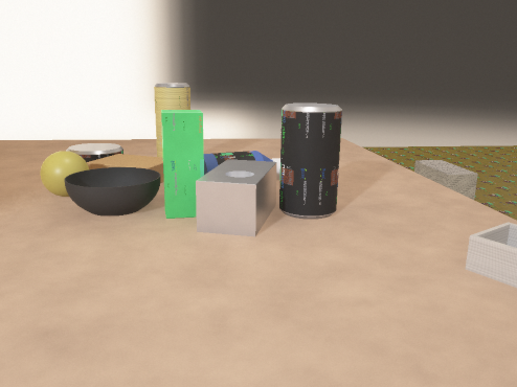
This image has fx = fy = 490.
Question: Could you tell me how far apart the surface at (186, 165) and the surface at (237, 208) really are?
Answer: 8 cm

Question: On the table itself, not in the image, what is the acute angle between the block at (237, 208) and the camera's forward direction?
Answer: 12°

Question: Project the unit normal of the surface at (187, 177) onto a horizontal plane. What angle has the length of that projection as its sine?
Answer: 90°

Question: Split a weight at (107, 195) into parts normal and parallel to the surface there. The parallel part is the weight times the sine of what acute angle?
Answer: 81°

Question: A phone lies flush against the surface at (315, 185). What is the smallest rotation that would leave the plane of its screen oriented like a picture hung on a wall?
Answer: 0°

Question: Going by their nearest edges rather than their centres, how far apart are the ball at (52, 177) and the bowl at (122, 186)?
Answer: 1 cm

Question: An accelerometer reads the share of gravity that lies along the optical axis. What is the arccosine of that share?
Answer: 75°

